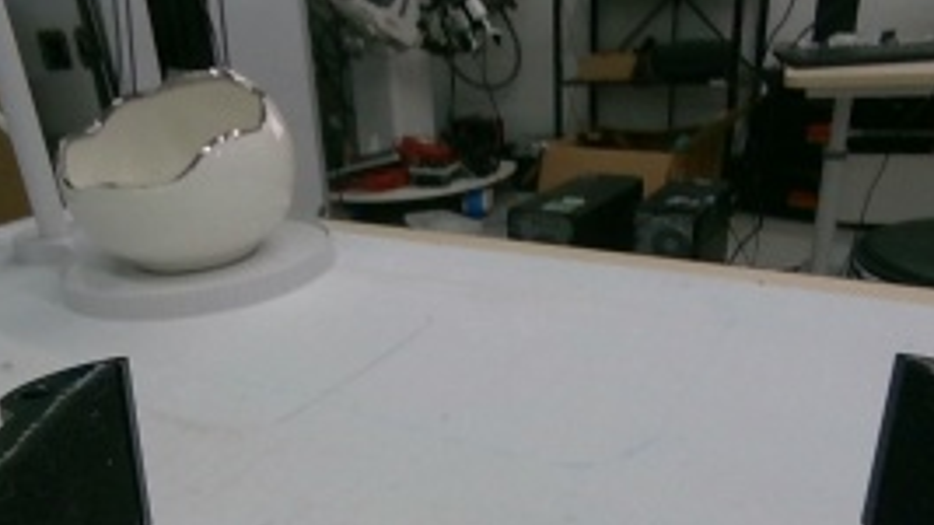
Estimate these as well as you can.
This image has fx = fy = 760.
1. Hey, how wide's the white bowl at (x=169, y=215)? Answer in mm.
Looks like 123 millimetres.
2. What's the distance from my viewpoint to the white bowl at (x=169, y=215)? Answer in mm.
Close to 405 millimetres.
